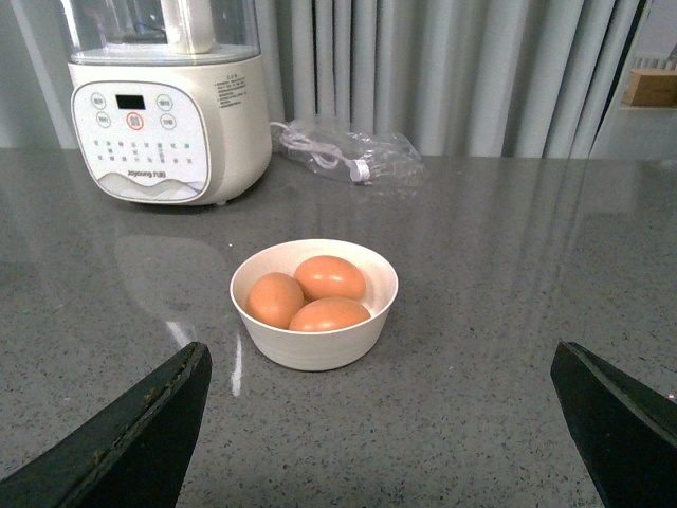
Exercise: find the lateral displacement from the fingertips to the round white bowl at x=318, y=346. Left 21 millimeters
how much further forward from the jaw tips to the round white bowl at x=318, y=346 127 millimeters
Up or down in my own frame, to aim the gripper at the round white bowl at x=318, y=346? Down
